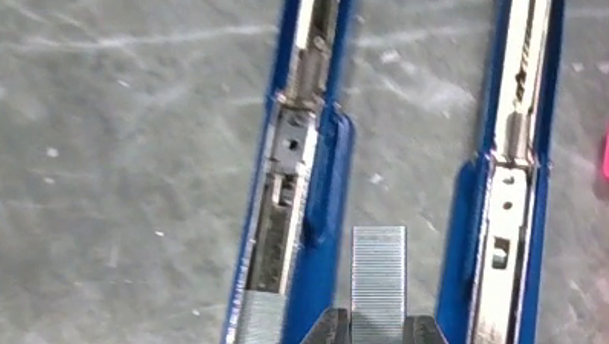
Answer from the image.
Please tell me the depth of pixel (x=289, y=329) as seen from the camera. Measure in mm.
208 mm.
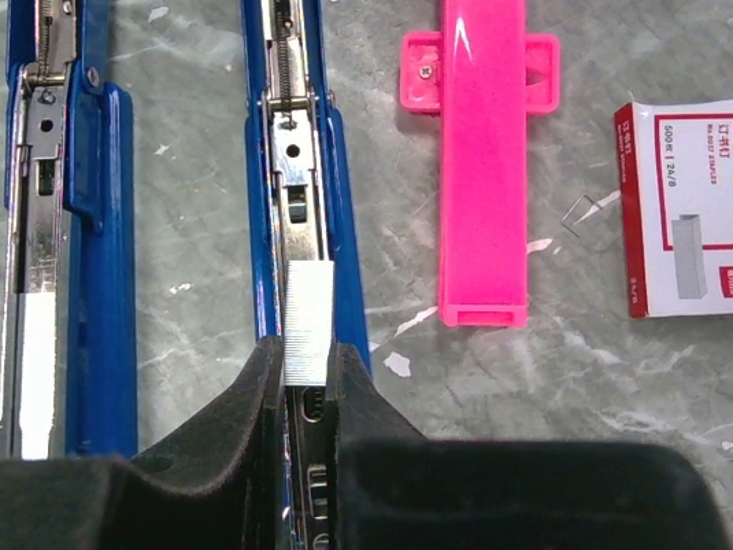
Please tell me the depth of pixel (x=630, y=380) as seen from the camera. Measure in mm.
191 mm.
